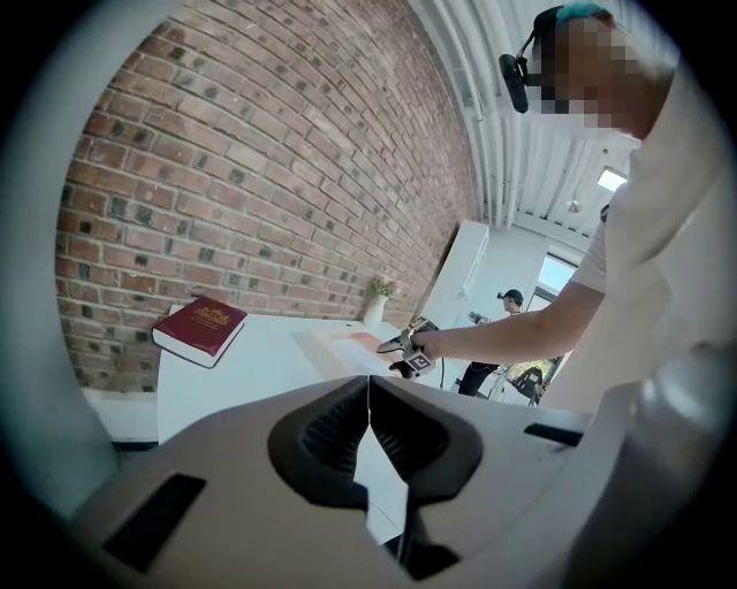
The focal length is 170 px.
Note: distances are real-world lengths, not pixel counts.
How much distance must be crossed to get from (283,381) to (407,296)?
1324 millimetres

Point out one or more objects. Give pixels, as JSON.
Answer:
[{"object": "dark red book", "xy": [200, 329]}]

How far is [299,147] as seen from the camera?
46.5cm

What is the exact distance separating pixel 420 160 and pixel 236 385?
136.4cm

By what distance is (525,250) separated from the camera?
236.1 cm

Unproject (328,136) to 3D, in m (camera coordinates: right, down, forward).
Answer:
(-0.153, -0.585, 0.507)

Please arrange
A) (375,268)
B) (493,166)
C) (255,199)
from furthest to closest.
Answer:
(493,166), (375,268), (255,199)

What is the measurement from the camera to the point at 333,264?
0.804m

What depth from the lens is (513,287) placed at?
242.8 centimetres

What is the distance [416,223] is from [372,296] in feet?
2.008

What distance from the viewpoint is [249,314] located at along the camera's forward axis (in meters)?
0.586

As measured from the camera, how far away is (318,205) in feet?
2.030

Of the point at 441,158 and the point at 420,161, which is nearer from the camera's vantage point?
the point at 420,161

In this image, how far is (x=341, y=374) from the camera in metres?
0.473

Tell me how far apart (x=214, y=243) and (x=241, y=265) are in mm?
113

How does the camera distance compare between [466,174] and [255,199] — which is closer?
[255,199]

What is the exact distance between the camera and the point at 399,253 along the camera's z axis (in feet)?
3.878

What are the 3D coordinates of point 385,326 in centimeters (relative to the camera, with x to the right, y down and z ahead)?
(11.2, 24.3, 126.7)
